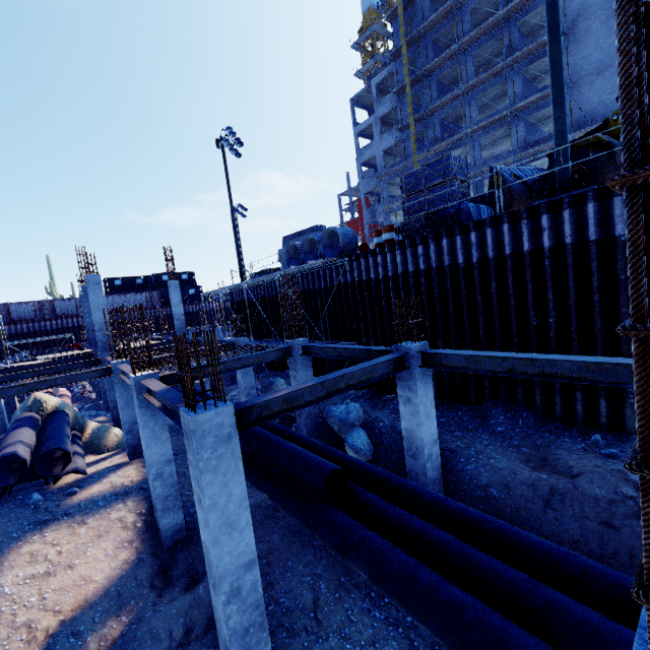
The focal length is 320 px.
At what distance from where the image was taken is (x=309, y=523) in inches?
256

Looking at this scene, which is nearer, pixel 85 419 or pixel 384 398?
pixel 384 398

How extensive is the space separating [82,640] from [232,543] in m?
4.86

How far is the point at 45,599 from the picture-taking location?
7258 mm

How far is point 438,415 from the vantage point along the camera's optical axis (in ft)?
38.0

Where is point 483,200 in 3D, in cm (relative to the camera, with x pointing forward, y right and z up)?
(2770, 1355, 1061)

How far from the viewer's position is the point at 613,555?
5.82 m

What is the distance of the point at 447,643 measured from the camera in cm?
414

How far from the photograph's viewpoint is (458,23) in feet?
105

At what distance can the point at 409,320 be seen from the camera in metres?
7.58

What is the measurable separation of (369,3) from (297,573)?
241ft

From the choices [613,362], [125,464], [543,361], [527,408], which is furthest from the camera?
[125,464]

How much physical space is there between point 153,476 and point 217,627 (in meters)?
4.55

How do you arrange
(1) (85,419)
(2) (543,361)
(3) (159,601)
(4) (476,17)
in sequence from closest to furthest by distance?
1. (2) (543,361)
2. (3) (159,601)
3. (1) (85,419)
4. (4) (476,17)

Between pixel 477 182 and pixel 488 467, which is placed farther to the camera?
pixel 477 182

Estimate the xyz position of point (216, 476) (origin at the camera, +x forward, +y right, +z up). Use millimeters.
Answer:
(4648, -1547, -2172)

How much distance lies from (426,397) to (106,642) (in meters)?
8.34

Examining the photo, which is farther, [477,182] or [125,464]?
[477,182]

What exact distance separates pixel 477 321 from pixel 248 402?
8567mm

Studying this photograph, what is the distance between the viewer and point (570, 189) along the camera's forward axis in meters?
8.99

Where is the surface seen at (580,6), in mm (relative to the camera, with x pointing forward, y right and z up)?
(25094, 19722, 24584)

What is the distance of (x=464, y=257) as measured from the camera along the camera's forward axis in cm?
1086

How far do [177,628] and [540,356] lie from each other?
874 centimetres
